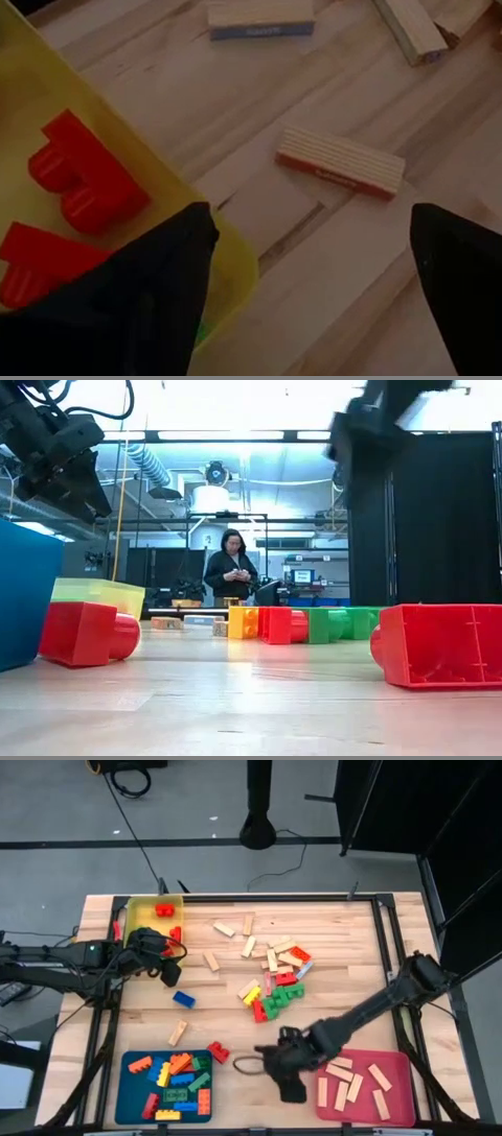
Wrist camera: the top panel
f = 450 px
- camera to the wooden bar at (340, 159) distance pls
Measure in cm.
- 27.2 centimeters
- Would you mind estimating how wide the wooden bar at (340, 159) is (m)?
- 0.027 meters
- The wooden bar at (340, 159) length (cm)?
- 7.7 centimeters
